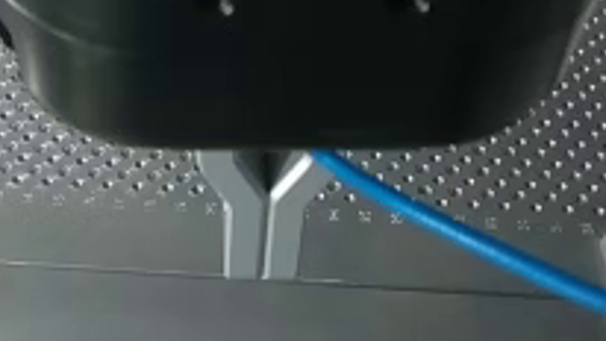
[request] delta depth pixel (586, 110) vs pixel (66, 186)? Tell me briefly.
[reply] 10.1 centimetres more distance.
[request] What distance separates pixel (122, 233) from the camera? Tell me briefly.
[reply] 55.2 centimetres.
[request] depth from camera for pixel (22, 295)
Tell me briefly.
[reply] Looks like 51.3 centimetres.
